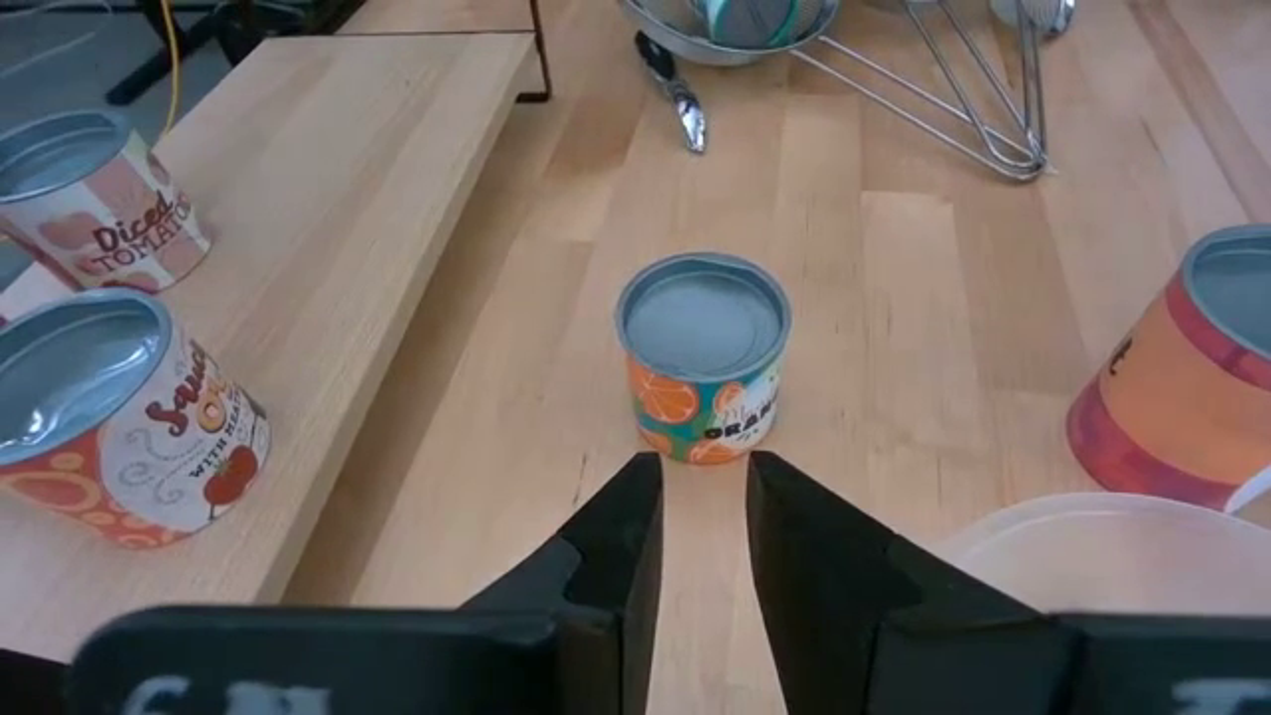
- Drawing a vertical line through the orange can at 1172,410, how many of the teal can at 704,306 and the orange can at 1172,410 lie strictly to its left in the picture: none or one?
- one
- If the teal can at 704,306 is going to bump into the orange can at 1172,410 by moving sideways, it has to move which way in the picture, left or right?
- right
